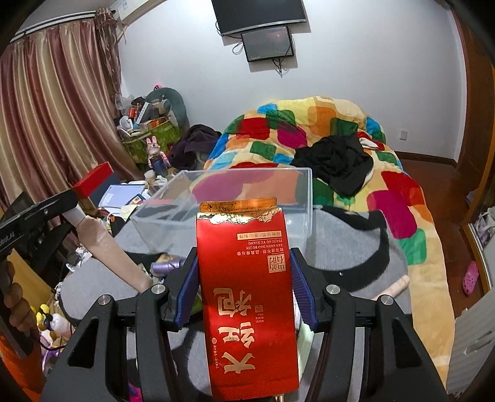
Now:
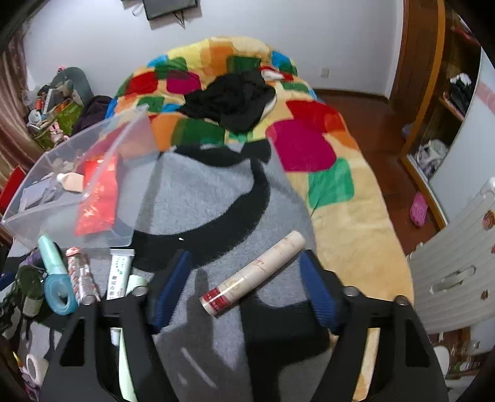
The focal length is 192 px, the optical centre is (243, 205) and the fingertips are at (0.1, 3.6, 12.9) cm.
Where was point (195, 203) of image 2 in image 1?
[346, 251]
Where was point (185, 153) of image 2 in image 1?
[335, 215]
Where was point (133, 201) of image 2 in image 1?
[295, 242]
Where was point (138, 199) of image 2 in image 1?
[300, 241]
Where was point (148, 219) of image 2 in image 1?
[312, 257]
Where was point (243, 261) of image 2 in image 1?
[378, 289]
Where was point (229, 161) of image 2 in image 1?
[364, 227]
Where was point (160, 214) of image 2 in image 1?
[321, 255]
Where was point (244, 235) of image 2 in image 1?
[377, 275]
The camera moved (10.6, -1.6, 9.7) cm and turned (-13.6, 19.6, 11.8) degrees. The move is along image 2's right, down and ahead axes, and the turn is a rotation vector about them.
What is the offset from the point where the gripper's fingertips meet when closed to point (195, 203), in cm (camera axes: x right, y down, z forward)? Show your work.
In image 1: (346, 251)
Lens distortion: too large to triangulate
Depth ≈ 17.7 cm
Right of the camera = (x - centre x) · depth / focal length = (195 - 243) · 17.7 / 192 = -4.4 cm
Down from the camera = (y - centre y) · depth / focal length = (203 - 205) · 17.7 / 192 = -0.2 cm
From the fingertips = (right, down, depth) - fingertips = (-4.4, -0.2, 17.7) - (0.1, 3.6, 12.9) = (-4.5, -3.8, 4.8) cm
Would the fingertips close on that exact spot? no
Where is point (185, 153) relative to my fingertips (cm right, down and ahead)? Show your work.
In image 1: (335, 215)
Lens distortion: too large to triangulate
Depth ≈ 21.1 cm
Right of the camera ≈ -6.7 cm
Down from the camera ≈ -6.1 cm
From the fingertips = (right, down, depth) - fingertips = (-6.7, -6.1, 21.1) - (0.1, 3.6, 12.9) = (-6.8, -9.7, 8.2) cm
Would the fingertips close on that exact spot? no
